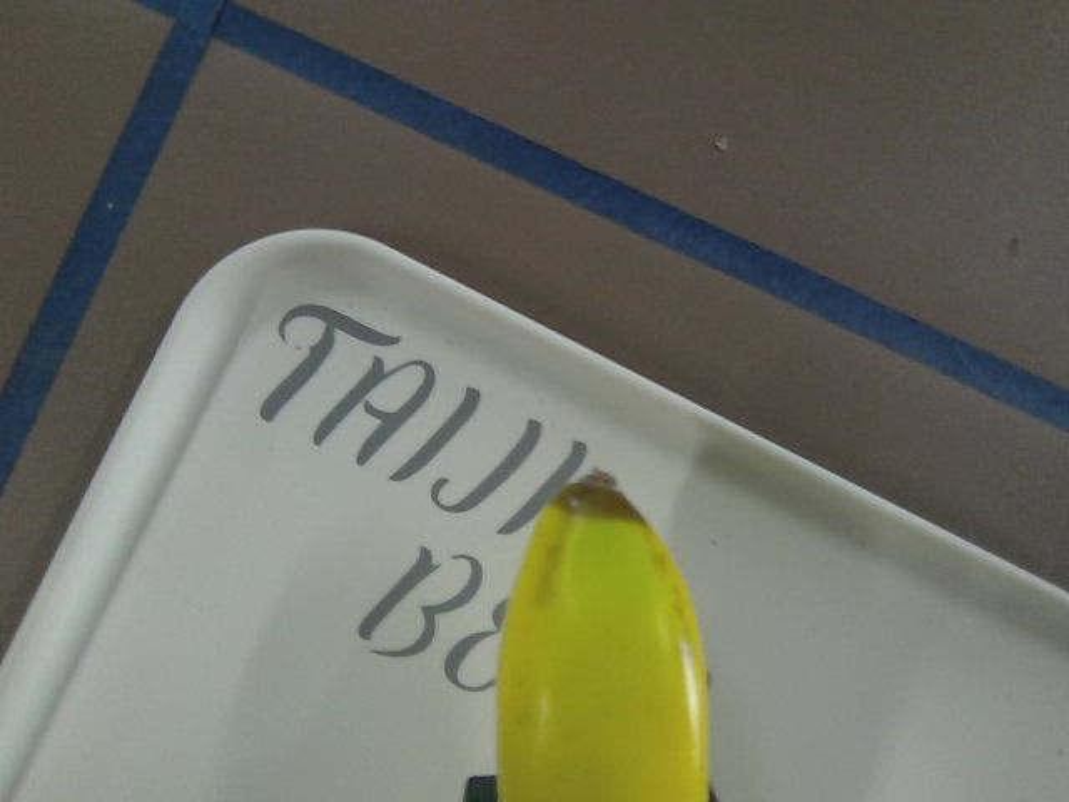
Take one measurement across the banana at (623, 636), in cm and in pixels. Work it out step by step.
True size ≈ 3.3 cm
Endpoints: (503, 636), (699, 636)
Apparent size = 699 - 503 = 196 px
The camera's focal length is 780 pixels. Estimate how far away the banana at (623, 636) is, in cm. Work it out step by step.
Depth = focal length · true size / apparent size = 780 · 3.3 / 196 = 13.1 cm
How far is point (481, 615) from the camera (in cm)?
18.5
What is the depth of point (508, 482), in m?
0.186
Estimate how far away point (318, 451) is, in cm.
18.4
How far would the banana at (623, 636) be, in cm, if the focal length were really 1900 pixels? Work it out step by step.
Depth = focal length · true size / apparent size = 1900 · 3.3 / 196 = 32.0 cm
